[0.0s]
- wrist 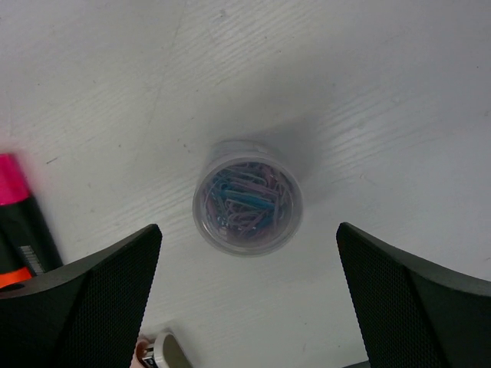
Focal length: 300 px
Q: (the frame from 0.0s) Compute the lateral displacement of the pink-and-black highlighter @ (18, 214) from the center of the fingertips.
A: Left 16.2 centimetres.
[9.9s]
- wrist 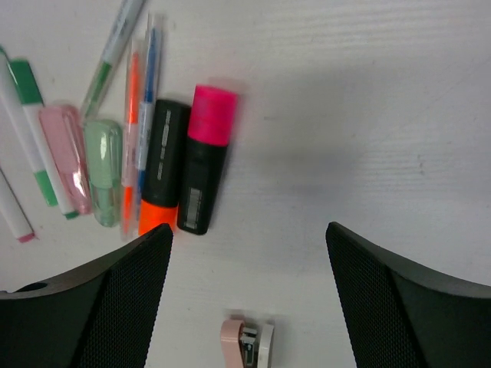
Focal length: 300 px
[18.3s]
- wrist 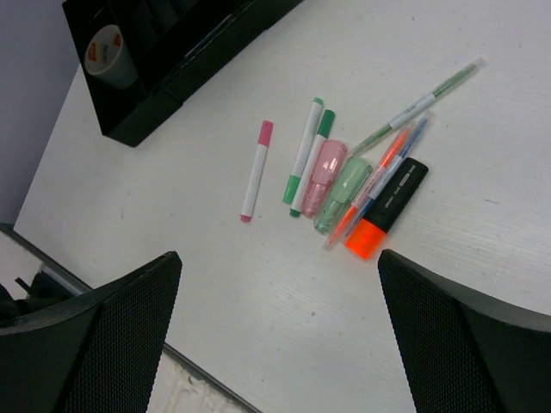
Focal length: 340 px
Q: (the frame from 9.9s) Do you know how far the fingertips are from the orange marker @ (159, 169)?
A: 8.8 centimetres.
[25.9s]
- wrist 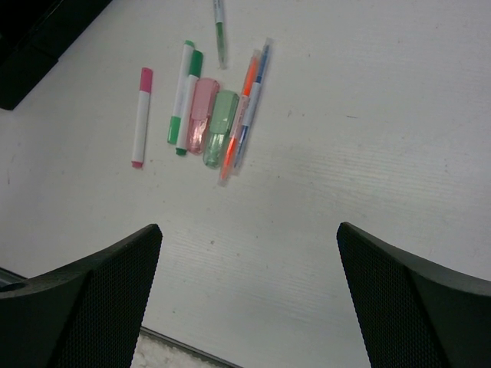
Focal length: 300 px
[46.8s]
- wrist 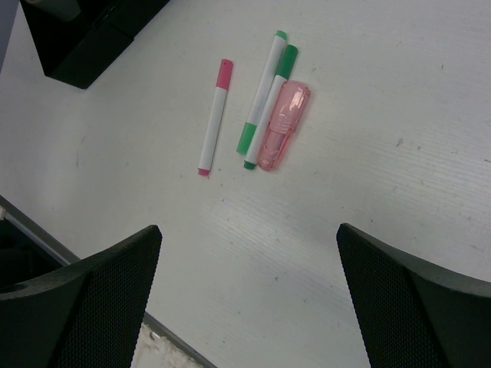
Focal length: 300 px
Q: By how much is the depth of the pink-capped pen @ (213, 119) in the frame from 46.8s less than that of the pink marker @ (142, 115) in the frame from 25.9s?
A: 4.8 centimetres.
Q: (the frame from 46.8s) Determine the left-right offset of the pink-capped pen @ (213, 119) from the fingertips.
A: Left 3.8 centimetres.
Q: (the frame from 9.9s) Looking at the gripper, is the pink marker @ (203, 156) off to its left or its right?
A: Left.
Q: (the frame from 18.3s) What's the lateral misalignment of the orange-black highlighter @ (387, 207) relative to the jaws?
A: Right 9.9 centimetres.
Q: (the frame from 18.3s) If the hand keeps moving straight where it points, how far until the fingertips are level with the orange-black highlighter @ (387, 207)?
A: 12.3 centimetres.
